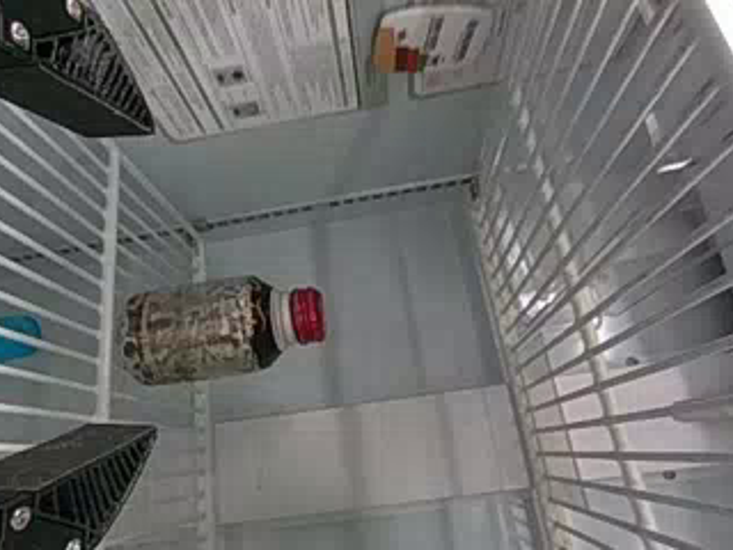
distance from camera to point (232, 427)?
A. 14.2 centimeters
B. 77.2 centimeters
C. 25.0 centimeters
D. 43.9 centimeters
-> D
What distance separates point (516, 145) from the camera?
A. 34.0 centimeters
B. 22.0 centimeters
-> A
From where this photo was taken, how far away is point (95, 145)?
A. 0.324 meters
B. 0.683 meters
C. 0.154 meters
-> A
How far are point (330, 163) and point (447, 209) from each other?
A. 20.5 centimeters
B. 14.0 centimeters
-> B
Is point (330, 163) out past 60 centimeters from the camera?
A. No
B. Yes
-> A
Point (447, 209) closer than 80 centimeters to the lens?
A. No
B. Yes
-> B
